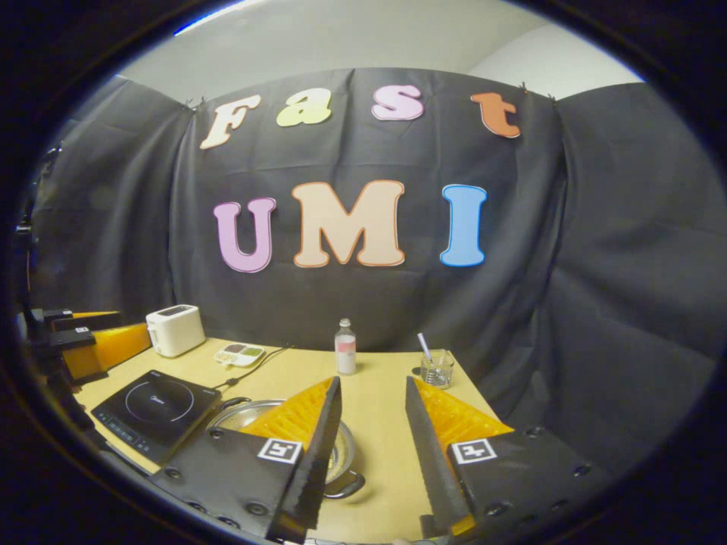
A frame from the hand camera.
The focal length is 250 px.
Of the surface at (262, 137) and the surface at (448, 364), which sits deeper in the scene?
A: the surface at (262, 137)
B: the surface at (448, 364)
A
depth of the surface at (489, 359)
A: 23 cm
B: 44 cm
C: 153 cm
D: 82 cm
D
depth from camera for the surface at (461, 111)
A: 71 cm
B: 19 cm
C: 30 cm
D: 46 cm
A
